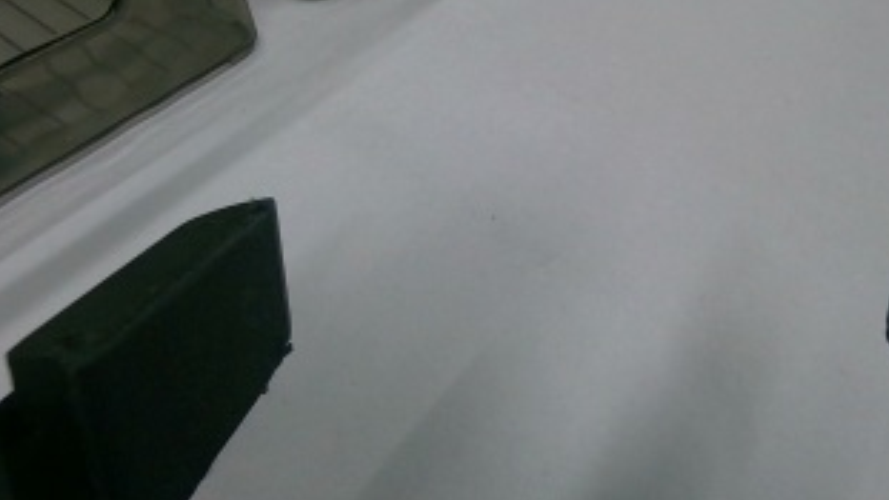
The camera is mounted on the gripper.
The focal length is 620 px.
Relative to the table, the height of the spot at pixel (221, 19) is 0.6 inches.
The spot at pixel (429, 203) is 0.0 inches above the table.
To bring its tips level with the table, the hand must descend 1.5 inches.
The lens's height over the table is 5.1 inches.
